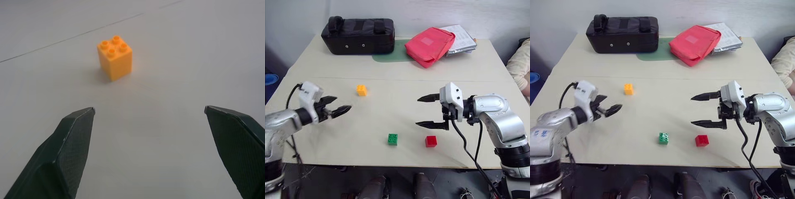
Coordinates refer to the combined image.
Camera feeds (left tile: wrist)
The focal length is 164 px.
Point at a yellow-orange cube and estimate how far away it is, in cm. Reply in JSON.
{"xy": [114, 57], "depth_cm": 18.5}
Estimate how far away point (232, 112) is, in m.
0.078
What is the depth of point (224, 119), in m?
0.080
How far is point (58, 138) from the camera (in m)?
0.062
